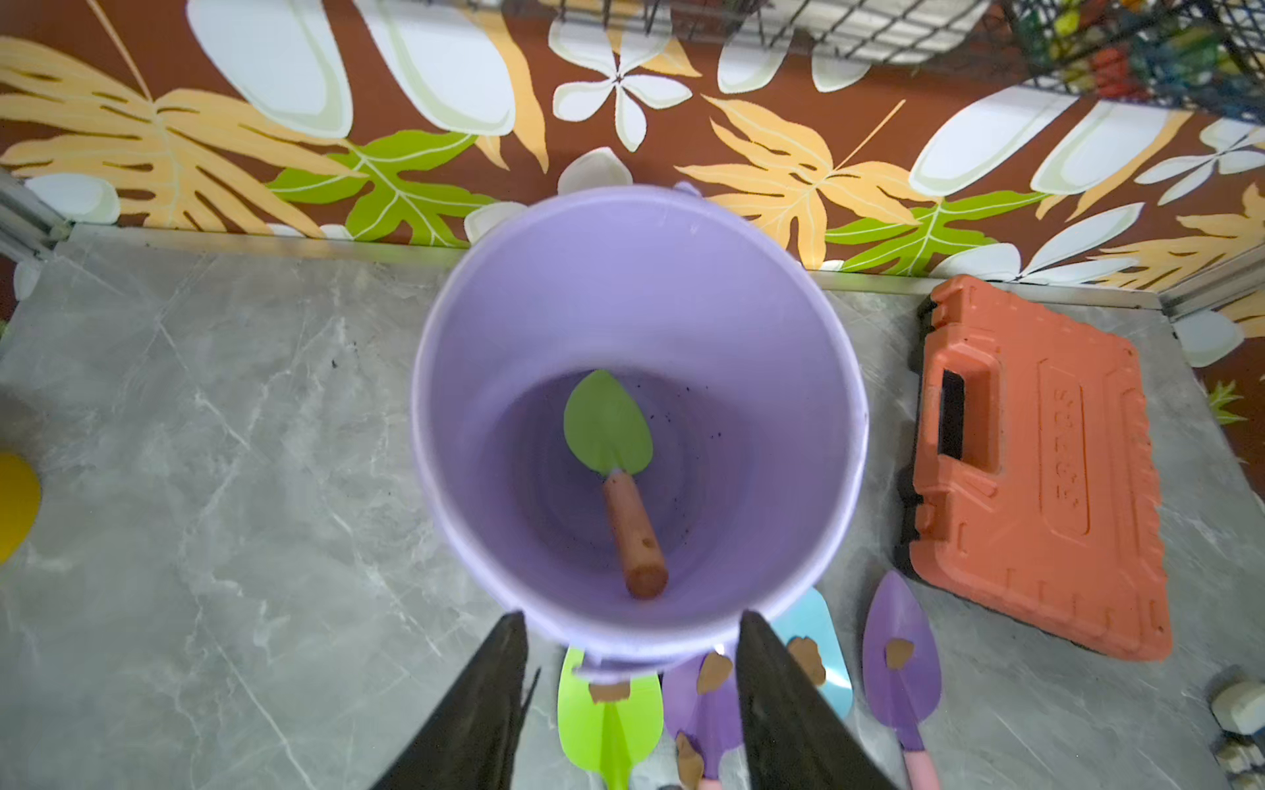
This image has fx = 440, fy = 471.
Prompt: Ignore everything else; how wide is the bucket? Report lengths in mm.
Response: 205 millimeters

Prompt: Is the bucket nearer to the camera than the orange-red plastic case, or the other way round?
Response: The bucket

